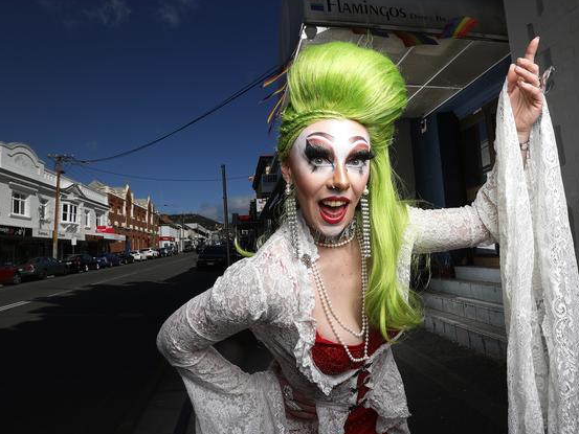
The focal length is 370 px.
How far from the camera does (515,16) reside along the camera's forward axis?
150 inches

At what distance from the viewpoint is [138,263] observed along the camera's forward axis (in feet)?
110

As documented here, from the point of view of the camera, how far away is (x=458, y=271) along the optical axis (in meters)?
6.24

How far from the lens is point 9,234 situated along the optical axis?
21.7 meters

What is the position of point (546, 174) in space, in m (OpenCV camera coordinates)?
(0.74, -0.12, 1.08)

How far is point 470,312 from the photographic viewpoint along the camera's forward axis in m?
4.97

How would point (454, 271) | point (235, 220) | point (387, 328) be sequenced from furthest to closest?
point (235, 220)
point (454, 271)
point (387, 328)

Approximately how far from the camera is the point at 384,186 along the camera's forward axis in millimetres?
1331

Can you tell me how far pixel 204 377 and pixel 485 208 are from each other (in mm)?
1057

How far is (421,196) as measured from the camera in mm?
7173

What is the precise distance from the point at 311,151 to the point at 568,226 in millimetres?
769

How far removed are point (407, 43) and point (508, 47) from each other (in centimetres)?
167

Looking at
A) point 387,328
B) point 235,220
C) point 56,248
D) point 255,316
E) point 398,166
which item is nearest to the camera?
point 255,316

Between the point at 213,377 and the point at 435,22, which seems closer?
the point at 213,377

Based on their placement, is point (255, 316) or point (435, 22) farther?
point (435, 22)

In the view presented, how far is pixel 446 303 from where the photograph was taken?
18.2ft

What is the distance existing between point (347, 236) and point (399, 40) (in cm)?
404

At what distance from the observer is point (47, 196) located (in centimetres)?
2709

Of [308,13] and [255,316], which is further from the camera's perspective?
[308,13]

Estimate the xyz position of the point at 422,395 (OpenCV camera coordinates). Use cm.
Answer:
(125, 169, 354)

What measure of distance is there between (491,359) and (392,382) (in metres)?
3.56

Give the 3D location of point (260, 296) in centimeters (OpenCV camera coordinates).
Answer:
(-8, 22, 105)

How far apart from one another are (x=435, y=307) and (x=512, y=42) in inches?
150
